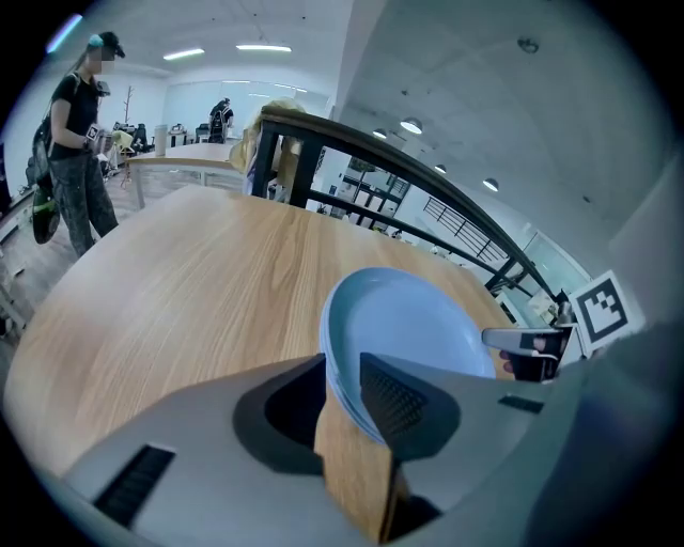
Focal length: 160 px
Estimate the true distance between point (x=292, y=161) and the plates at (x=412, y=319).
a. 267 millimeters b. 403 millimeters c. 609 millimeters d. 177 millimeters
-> c
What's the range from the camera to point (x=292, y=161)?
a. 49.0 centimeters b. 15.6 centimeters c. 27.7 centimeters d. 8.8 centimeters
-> a
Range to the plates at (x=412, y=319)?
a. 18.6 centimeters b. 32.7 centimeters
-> a
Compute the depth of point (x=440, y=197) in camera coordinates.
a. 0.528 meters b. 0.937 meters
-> a
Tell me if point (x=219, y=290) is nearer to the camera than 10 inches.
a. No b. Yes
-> b
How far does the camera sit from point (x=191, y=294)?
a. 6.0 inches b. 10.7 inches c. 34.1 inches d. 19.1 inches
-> a
